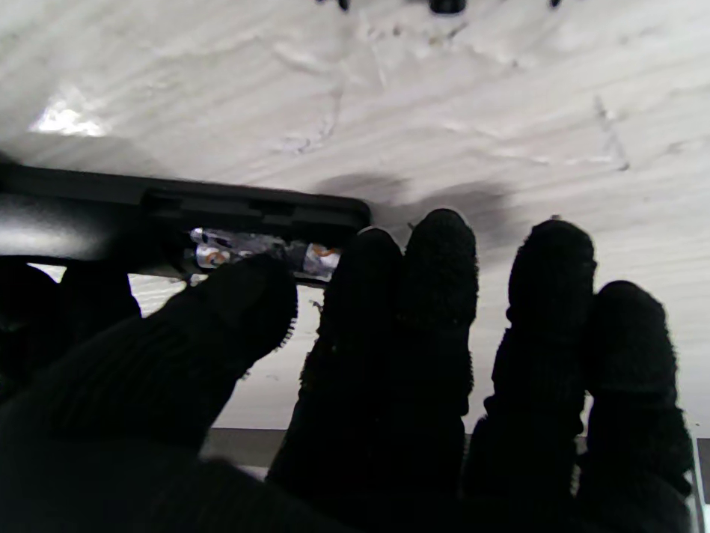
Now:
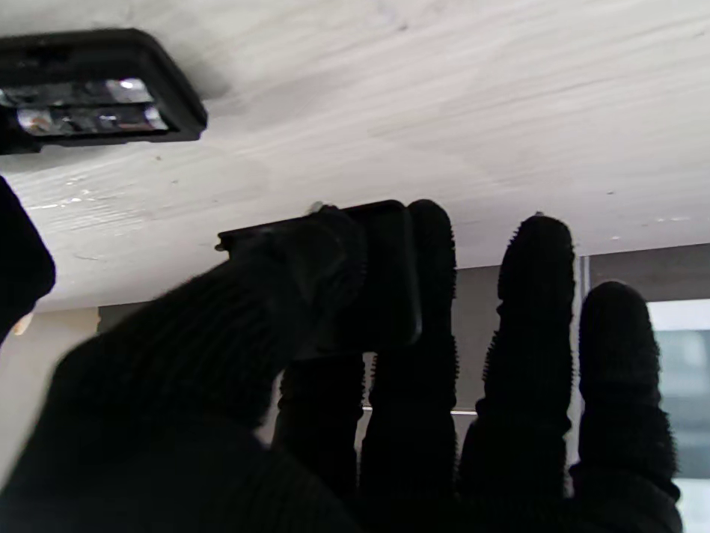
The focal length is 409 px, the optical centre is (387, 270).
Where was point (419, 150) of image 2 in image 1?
hidden
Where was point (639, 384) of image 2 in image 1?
moved
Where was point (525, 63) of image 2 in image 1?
out of view
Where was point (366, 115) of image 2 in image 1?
hidden
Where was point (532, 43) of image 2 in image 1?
out of view
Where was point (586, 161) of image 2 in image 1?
out of view
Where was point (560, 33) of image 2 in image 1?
out of view
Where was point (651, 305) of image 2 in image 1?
out of view
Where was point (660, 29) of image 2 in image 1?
out of view
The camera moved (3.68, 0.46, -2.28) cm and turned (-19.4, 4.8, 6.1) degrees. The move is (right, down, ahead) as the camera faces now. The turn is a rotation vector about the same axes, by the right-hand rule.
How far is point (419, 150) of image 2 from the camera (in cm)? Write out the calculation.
Match in image 1: hidden, so can't triangulate
Depth: about 16.7 cm
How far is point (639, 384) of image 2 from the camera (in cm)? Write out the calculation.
Match in image 1: it moved, so can't triangulate
Depth: about 10.9 cm
